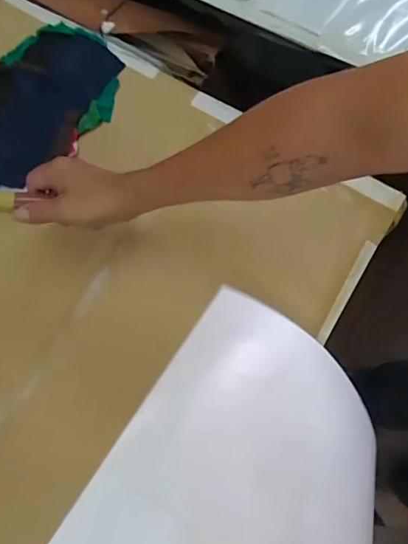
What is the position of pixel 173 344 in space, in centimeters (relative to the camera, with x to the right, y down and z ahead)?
(-3.8, 9.2, 52.9)

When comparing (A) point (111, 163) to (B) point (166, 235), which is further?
(A) point (111, 163)

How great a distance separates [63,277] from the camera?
528 millimetres

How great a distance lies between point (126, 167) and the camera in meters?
0.591

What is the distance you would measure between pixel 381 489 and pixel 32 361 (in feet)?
3.142

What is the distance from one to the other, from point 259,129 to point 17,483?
429 mm

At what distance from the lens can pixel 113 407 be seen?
1.652 feet

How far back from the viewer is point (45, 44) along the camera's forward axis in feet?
1.982

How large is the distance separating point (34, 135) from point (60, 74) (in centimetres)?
9.9

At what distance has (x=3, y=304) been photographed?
1.700 feet

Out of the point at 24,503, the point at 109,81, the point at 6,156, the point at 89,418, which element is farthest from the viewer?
the point at 109,81

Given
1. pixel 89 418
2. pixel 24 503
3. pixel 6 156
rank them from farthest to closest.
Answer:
pixel 6 156 > pixel 89 418 > pixel 24 503

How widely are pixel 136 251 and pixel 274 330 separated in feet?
0.633

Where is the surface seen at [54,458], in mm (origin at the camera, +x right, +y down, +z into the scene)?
(-169, 210, 464)

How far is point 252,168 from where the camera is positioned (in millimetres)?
359

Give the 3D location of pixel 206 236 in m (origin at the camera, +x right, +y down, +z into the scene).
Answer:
(0.004, -0.042, 0.514)

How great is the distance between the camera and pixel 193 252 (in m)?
0.521

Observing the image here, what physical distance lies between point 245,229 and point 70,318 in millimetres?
242

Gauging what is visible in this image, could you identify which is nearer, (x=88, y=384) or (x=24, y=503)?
(x=24, y=503)

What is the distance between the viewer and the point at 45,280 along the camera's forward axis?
525 millimetres

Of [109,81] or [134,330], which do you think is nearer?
[134,330]

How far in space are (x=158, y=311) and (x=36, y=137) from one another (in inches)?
10.94

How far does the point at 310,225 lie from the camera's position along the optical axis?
20.33 inches
